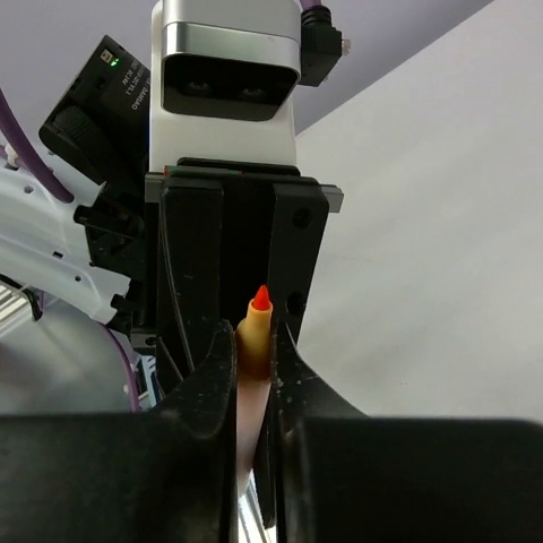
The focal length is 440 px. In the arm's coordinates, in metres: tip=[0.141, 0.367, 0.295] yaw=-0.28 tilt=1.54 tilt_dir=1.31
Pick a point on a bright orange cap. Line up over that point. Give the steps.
Bright orange cap: pixel (260, 302)
Where the gripper would land: (413, 496)
Offset right in the picture ≈ 0.011 m, after correcting for the viewing angle (in raw pixels, the point is left of the landing spot)
Offset up in the picture ≈ -0.003 m
Picture right, in the arm's axes = (cos(yaw), sin(yaw)) = (cos(-0.28), sin(-0.28)) = (0.961, -0.276)
Picture up, in the arm's axes = (-sin(yaw), cos(yaw)) = (0.276, 0.961)
Move = offset right × picture right + offset up × picture up = 0.011 × (0.961, -0.276) + (-0.003) × (0.276, 0.961) = (0.010, -0.006) m
New position = tip + move = (0.141, 0.367) + (0.010, -0.006) = (0.151, 0.361) m
Distance to move = √(0.010² + (-0.006)²) = 0.012 m
Lined up before the move (within 0.02 m)? 0.012 < 0.02, so yes
